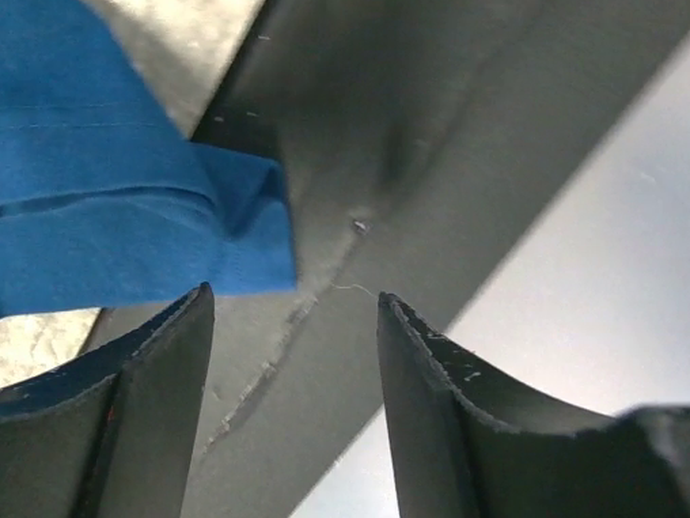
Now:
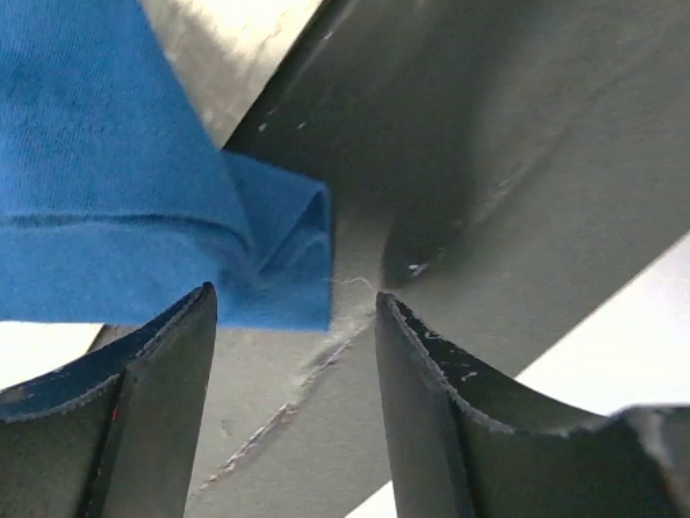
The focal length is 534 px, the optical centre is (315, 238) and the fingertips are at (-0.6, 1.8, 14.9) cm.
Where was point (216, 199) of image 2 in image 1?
[187, 171]
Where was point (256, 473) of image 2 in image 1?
[249, 432]
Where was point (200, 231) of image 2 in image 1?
[177, 199]
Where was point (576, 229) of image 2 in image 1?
[490, 176]
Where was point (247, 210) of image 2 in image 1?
[213, 180]
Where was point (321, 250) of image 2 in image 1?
[279, 215]
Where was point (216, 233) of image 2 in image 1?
[190, 199]
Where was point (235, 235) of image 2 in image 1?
[205, 199]
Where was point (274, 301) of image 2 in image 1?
[246, 266]
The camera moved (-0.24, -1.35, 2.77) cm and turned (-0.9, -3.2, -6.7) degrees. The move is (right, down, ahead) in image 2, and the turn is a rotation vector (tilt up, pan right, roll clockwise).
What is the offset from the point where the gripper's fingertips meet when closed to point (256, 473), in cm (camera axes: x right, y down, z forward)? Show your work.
Same point in image 1: (249, 432)
Lens distortion: small
With the camera's turn undone = (249, 432) rotated by (0.9, 3.2, 6.7) degrees = (258, 414)
Parallax in y = 414 − 473 = -59 px
Pixels from centre = 414 − 238 = 176 px
Depth = (focal length × move down − pixels from centre × move ahead) / parallax = (534 × (-1.35) − 176 × 2.77) / (-59) = (-720.9 − 487.52) / (-59) = -1208.42 / (-59) = 20.5 cm
Right of the camera = (x − centre x) × depth / focal length = (256 − 315) × 20.5 / 534 = -2.3 cm
Down from the camera = (y − centre y) × depth / focal length = (473 − 238) × 20.5 / 534 = 9.0 cm
Offset = (right, down, depth) − fingertips = (-2.3, 9.0, 20.5) − (-0.6, 1.8, 14.9) = (-1.7, 7.2, 5.6) cm
Between the fingers? no
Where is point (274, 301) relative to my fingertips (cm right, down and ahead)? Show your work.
Same point in image 1: (246, 266)
Lens distortion: small
With the camera's turn undone = (246, 266) rotated by (0.9, 3.2, 6.7) degrees = (274, 251)
Parallax in y = 251 − 301 = -50 px
Pixels from centre = 251 − 238 = 13 px
Depth = (focal length × move down − pixels from centre × move ahead) / parallax = (534 × (-1.35) − 13 × 2.77) / (-50) = (-720.9 − 36.01) / (-50) = -756.91 / (-50) = 15.1 cm
Right of the camera = (x − centre x) × depth / focal length = (274 − 315) × 15.1 / 534 = -1.2 cm
Down from the camera = (y − centre y) × depth / focal length = (301 − 238) × 15.1 / 534 = 1.8 cm
Offset = (right, down, depth) − fingertips = (-1.2, 1.8, 15.1) − (-0.6, 1.8, 14.9) = (-0.6, 0.0, 0.2) cm
Between the fingers? yes
